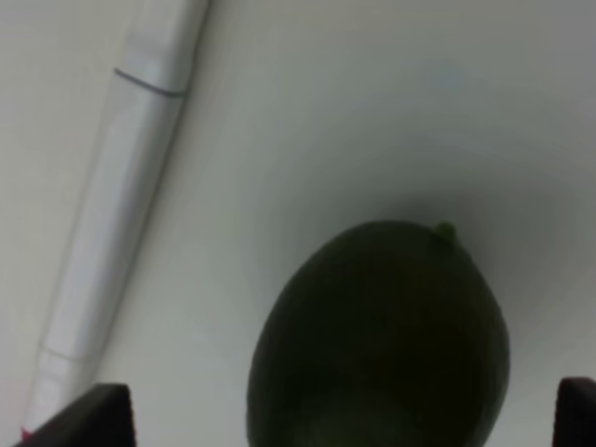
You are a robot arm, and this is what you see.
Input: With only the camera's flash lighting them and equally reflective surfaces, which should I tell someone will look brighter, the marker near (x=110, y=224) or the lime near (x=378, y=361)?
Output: The lime.
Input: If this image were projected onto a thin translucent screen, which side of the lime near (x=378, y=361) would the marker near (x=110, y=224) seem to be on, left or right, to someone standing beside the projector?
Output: Left.
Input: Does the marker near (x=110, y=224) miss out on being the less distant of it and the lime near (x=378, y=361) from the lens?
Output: Yes.
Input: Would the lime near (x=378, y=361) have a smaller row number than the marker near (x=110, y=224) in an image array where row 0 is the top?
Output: No.
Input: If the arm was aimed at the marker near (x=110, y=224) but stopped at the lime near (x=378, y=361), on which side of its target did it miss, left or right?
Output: Right.
